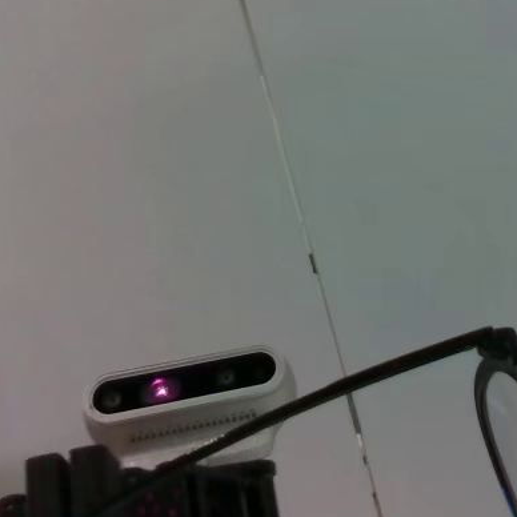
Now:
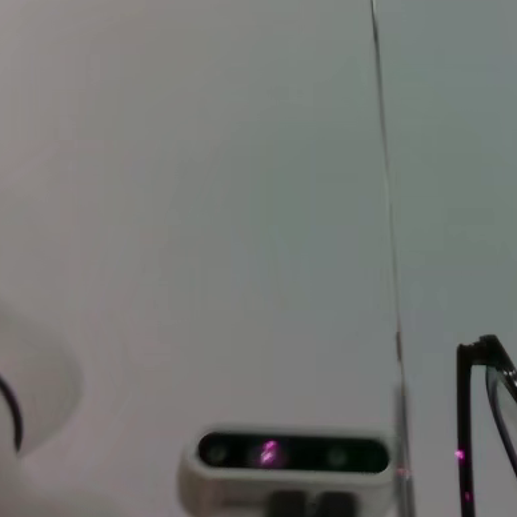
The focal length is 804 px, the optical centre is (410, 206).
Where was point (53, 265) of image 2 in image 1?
out of view
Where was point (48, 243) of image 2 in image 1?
out of view
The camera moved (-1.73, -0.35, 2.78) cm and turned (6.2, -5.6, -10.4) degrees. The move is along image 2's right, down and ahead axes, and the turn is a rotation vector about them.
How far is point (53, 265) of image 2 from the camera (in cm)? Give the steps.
Same point in image 1: out of view, so can't triangulate
Depth by eye: about 63.2 cm
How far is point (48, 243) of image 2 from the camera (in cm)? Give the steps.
Same point in image 1: out of view, so can't triangulate
Depth by eye: about 63.4 cm
